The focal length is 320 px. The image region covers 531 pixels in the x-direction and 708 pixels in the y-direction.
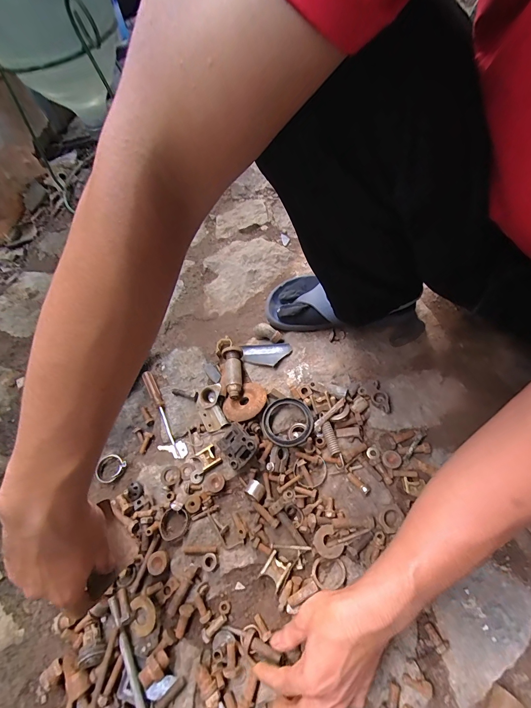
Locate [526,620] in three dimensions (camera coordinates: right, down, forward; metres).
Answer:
(0.289, 0.296, 0.353)

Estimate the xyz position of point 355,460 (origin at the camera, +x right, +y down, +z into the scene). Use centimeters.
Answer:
(12.7, 15.0, 45.0)

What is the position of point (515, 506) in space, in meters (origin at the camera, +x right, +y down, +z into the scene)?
(0.193, 0.118, 0.245)

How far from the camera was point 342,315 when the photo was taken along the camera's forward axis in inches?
17.48

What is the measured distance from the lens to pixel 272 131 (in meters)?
0.160

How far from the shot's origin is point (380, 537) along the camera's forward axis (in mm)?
402

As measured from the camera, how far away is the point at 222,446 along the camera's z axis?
46.0cm

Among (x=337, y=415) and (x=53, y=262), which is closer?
(x=337, y=415)

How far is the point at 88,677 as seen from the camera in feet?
1.145

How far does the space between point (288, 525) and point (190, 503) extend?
134mm

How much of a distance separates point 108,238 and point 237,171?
0.077 metres

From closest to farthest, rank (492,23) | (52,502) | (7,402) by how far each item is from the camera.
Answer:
1. (492,23)
2. (52,502)
3. (7,402)

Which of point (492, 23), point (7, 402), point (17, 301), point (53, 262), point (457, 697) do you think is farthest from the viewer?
point (53, 262)

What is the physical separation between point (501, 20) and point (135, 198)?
0.684 ft

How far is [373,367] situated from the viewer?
0.526 m

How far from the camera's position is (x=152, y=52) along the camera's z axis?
0.134 m

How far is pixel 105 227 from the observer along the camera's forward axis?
15.6cm

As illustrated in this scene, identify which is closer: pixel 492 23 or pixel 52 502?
pixel 492 23

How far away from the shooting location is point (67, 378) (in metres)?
0.185

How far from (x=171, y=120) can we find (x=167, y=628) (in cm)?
49.3

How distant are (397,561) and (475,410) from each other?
30.7 centimetres

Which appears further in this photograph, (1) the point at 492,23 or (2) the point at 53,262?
(2) the point at 53,262

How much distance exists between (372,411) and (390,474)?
0.094m
